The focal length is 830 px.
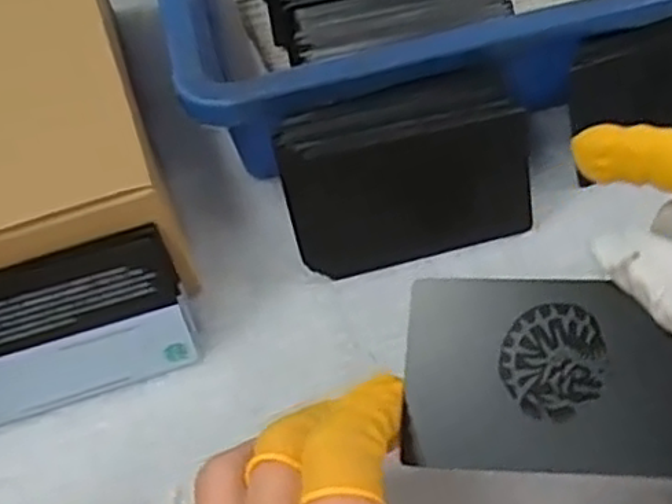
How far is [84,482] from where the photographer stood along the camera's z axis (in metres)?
0.30

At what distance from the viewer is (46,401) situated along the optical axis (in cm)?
31.1

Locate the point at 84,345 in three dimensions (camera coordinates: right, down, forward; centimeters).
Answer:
(-8.3, 3.2, 30.6)

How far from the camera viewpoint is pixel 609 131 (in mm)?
225

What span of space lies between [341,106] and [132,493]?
0.506ft

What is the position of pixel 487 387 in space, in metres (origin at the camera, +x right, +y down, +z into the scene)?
(0.043, 0.038, 0.230)

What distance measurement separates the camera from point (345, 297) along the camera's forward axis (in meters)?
0.33

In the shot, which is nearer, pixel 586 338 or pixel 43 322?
pixel 586 338

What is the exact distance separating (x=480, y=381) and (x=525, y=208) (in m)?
0.12

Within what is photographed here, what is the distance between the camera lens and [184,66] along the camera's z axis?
317mm

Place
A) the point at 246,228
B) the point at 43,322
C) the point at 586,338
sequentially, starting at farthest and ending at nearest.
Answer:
the point at 246,228
the point at 43,322
the point at 586,338

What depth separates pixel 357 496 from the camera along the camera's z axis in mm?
199

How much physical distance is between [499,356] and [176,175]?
0.19 metres

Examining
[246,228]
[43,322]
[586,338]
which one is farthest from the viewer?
[246,228]

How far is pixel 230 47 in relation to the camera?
39.0cm

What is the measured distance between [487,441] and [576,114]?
0.16 metres

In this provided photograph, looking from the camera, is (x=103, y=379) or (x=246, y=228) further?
(x=246, y=228)

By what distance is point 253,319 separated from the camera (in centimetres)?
32.5

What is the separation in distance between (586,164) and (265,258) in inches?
5.98

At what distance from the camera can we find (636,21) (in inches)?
12.59

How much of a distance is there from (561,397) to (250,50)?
23.4 centimetres

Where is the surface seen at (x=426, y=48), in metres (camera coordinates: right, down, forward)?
(0.035, -0.078, 0.314)

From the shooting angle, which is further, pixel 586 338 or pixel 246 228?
pixel 246 228
